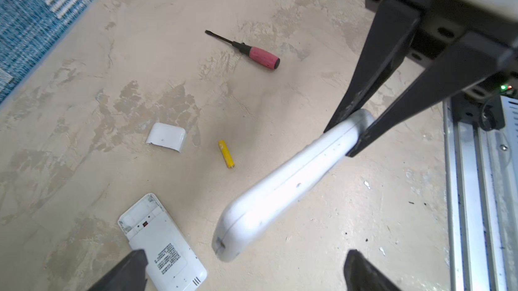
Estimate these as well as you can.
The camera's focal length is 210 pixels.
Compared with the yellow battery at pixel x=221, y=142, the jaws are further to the right in the image.
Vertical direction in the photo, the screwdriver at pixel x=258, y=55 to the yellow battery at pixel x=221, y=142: down.
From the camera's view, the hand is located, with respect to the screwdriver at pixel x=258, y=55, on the left.
